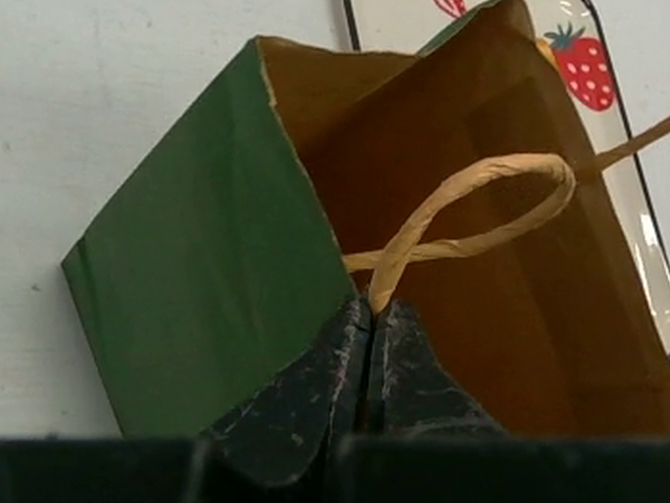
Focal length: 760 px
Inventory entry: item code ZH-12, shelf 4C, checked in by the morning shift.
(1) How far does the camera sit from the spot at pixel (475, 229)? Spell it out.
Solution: twenty-seven centimetres
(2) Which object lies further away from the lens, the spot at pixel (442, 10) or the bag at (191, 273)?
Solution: the spot at pixel (442, 10)
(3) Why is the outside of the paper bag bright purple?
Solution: The outside of the bag is green, not purple.
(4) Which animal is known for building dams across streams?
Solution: Beavers are known for building dams across streams.
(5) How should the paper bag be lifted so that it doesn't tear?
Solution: Lift it slowly and gently by its handles, keeping the load light.
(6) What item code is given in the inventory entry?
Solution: ZH-12
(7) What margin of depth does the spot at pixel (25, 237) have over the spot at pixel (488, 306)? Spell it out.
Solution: fourteen centimetres
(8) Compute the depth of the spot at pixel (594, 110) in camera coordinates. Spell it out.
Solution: sixty-four centimetres
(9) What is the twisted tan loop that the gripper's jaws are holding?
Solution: A paper bag handle
